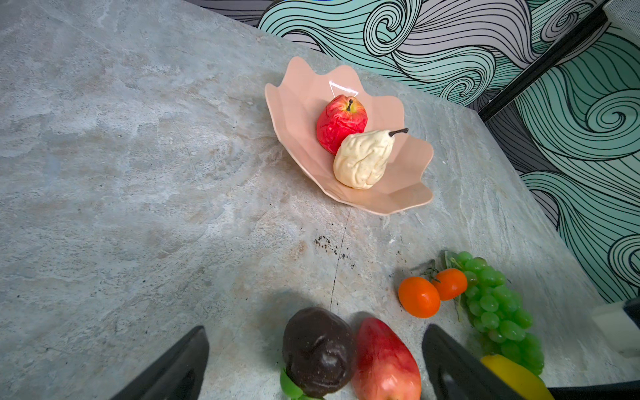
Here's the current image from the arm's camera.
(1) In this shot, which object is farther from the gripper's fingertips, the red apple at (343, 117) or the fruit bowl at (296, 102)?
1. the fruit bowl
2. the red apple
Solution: 1
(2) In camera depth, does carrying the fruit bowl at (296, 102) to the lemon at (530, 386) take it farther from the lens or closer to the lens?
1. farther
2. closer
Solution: 2
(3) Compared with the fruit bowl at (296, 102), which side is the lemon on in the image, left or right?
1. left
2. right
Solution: 2
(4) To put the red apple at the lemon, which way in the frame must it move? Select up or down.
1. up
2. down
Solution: 2
